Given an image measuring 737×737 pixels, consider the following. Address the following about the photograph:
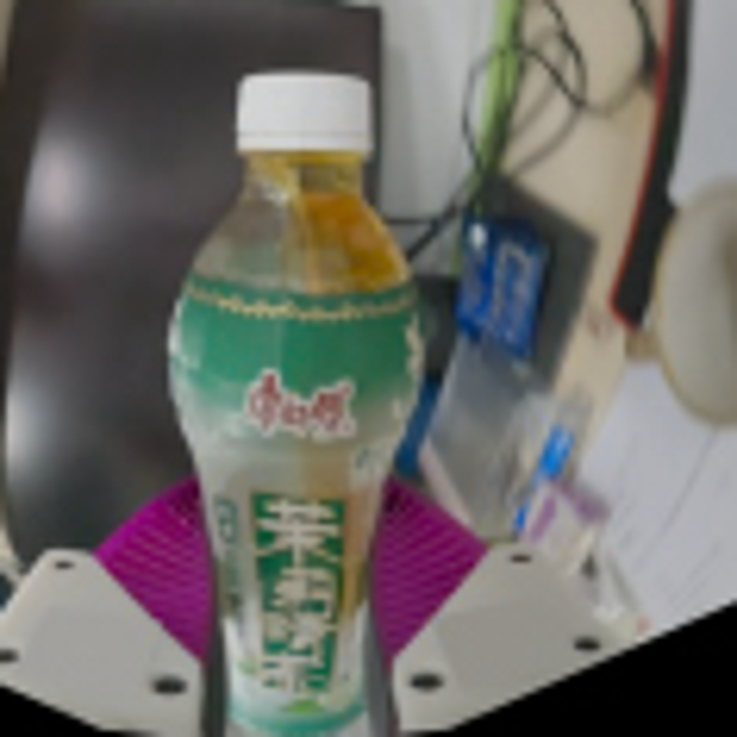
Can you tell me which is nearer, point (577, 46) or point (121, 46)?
point (121, 46)

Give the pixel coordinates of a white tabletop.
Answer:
[733,434]

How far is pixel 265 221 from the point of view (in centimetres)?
10.0

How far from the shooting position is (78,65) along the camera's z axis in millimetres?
333

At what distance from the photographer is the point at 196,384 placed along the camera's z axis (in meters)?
0.101

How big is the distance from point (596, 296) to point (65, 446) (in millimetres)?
448

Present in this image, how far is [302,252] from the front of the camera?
98 mm

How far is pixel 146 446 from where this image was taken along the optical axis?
0.439 metres

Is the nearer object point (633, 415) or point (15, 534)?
point (633, 415)

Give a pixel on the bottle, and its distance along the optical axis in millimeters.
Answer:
[296,434], 101 millimeters

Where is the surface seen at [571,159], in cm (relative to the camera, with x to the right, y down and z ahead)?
(17.2, -16.0, 40.3)

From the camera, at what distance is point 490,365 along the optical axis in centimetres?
44.7

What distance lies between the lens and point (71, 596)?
8.5cm

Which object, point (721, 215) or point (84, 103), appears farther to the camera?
point (84, 103)

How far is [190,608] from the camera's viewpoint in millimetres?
90

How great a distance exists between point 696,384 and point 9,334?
1.537ft

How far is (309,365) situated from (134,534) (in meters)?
0.060

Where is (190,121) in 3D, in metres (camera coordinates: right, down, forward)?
(-0.134, -0.187, 0.371)
